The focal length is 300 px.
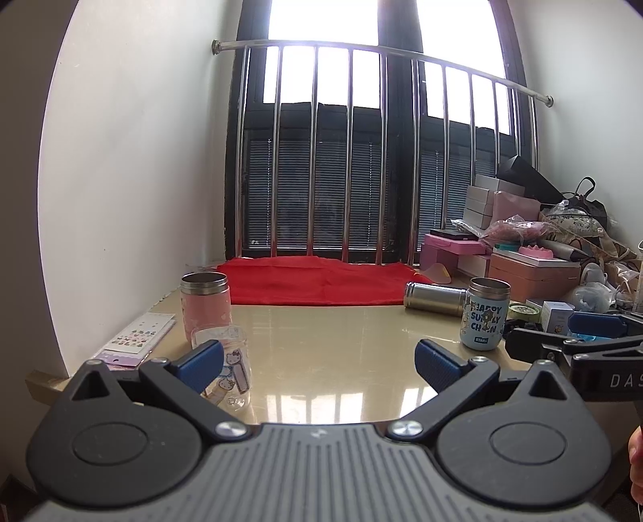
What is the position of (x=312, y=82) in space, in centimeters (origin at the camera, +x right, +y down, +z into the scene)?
(-3.0, -67.7, 94.7)

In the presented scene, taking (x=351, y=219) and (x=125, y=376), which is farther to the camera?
(x=351, y=219)

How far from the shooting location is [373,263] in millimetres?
1182

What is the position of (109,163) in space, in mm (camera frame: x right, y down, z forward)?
(-379, -188, 419)

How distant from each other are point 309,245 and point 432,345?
97.5 cm

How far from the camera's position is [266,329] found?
55.6cm

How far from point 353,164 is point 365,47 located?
488 millimetres

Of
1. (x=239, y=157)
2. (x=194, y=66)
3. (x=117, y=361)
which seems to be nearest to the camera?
(x=117, y=361)

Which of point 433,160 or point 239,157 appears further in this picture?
point 433,160

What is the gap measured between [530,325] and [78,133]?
33.54 inches

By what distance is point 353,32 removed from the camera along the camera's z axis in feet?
3.401

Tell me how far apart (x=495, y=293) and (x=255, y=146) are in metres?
0.988

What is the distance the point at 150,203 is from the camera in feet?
1.986

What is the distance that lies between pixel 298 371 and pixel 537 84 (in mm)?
1758

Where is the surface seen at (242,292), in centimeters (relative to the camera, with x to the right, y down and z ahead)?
(-19.8, 6.3, 74.5)

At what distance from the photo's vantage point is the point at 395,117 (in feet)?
3.474

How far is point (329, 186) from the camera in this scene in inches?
43.36

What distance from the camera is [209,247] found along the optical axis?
112.2cm

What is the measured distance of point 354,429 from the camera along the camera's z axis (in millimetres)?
59

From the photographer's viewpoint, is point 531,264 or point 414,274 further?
point 414,274

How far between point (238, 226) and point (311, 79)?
0.638 meters

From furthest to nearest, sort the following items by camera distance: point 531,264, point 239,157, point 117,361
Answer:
point 239,157 → point 531,264 → point 117,361

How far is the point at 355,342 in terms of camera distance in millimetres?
515
